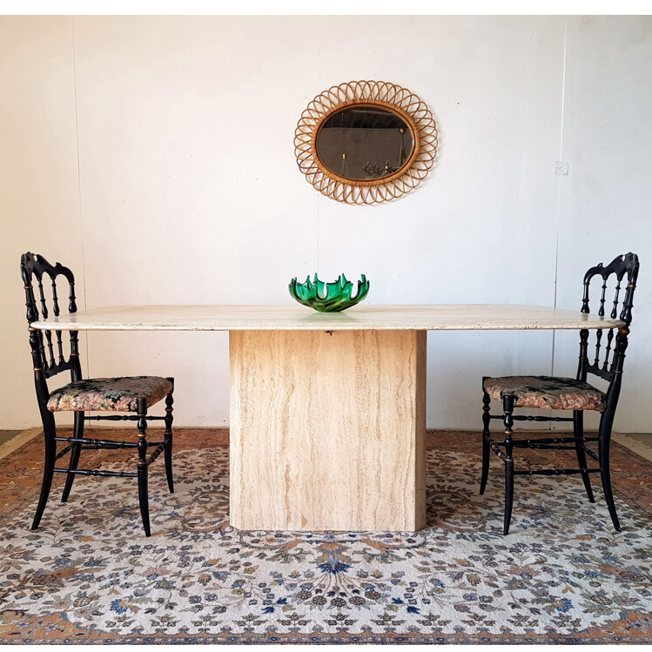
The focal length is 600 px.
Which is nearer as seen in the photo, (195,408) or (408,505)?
(408,505)

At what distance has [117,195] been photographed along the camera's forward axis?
3.69m

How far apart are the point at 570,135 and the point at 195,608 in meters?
3.28

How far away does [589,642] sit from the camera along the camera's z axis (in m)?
1.55

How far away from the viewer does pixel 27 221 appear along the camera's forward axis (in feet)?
12.1

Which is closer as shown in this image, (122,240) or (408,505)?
(408,505)

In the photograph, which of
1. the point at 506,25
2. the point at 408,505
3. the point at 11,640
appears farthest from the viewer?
the point at 506,25

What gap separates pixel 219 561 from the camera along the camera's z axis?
79.2 inches

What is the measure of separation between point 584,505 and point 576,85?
247 centimetres

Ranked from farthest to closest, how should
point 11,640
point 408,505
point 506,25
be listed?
point 506,25
point 408,505
point 11,640

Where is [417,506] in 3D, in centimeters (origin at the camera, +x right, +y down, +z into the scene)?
(34, 67, 223)

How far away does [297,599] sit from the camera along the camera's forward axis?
5.77ft

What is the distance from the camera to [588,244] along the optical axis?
12.1ft

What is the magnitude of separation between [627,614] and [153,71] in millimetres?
3570

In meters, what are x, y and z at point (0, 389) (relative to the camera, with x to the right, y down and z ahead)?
(-2.04, 0.40, 3.78)

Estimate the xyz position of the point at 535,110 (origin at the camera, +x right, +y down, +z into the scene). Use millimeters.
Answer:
(1255, -1291, 3606)

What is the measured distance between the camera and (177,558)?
2034 mm

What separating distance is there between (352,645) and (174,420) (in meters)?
2.54

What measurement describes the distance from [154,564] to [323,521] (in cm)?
62

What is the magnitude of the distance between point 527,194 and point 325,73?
1421mm

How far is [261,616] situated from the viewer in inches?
65.6

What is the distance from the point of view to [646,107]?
11.8 feet
